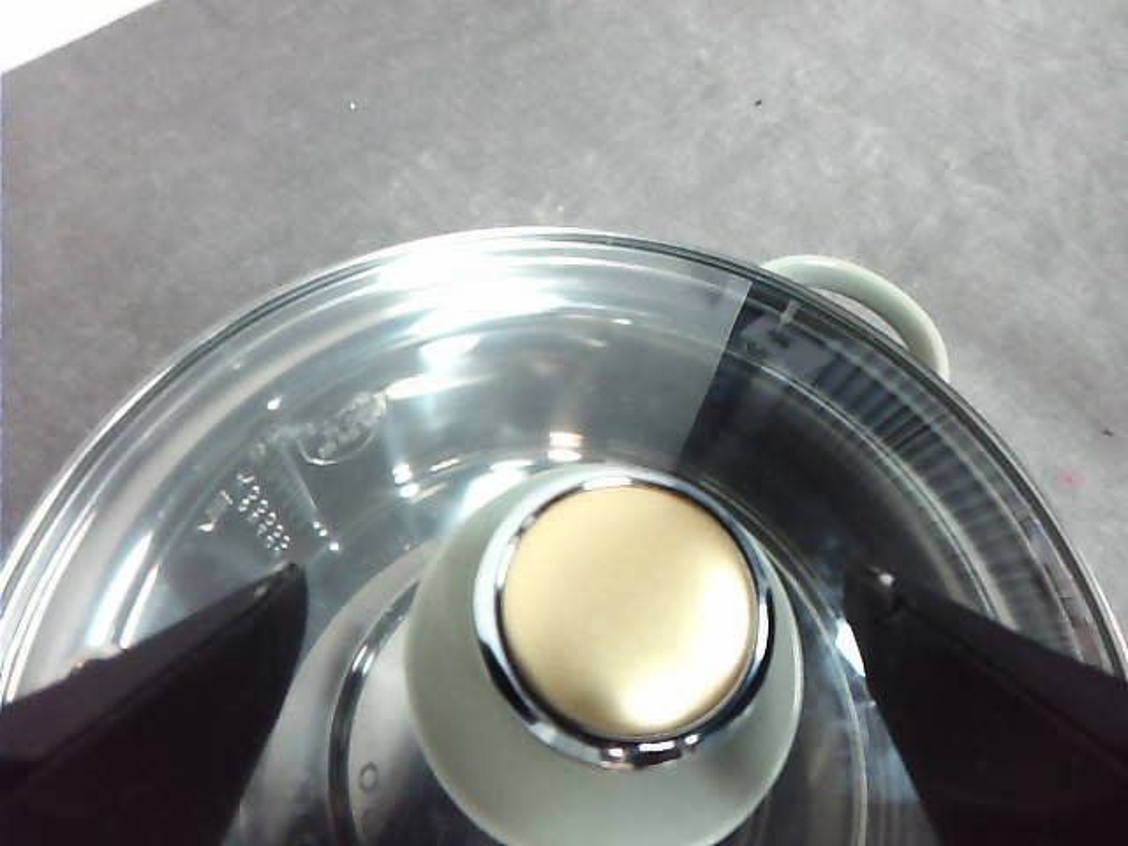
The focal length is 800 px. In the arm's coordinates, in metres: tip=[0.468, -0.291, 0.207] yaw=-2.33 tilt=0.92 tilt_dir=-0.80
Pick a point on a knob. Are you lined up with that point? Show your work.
Knob: at (626, 617)
Spot straight below the gripper: (576, 585)
Gap right in the image ≈ 0.007 m
Gap up in the image ≈ -0.009 m
Image right, in the arm's axes = (cos(yaw), sin(yaw)) = (cos(-2.33), sin(-2.33)) = (-0.688, -0.725)
Image up, in the arm's axes = (-sin(yaw), cos(yaw)) = (0.725, -0.688)
Move = gap right × image right + gap up × image up = 0.007 × (-0.688, -0.725) + (-0.009) × (0.725, -0.688) = (-0.011, 0.001) m
Target = tip + move = (0.468, -0.291) + (-0.011, 0.001) = (0.457, -0.290) m
Length of the move = √((-0.011)² + 0.001²) = 0.011 m
Lined up (within 0.02 m)? 0.011 < 0.02, so yes
